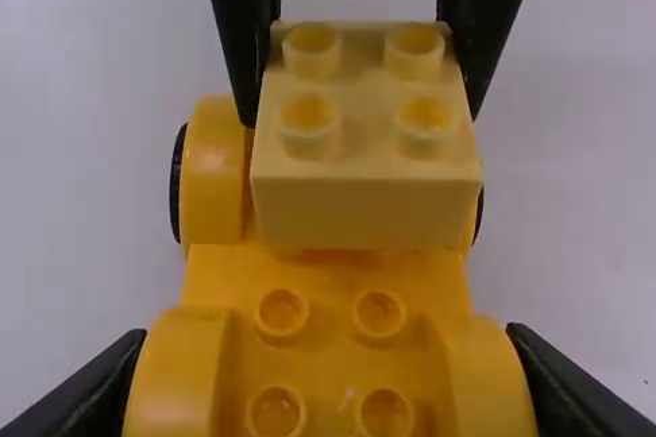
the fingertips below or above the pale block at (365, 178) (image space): Below.
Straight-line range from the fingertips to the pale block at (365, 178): 4 cm.
